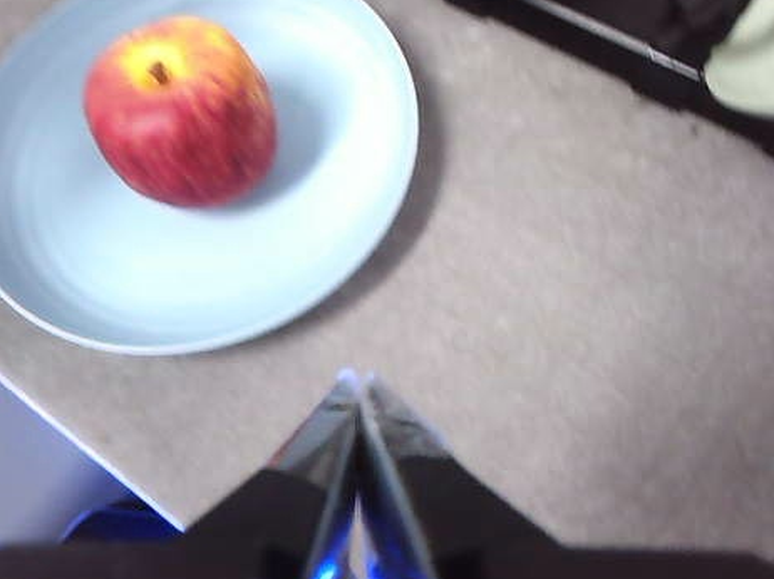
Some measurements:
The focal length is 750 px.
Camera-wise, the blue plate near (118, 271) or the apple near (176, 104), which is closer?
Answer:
apple
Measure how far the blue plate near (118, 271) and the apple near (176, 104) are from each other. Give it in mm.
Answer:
87
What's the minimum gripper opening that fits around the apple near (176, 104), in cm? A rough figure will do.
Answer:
7
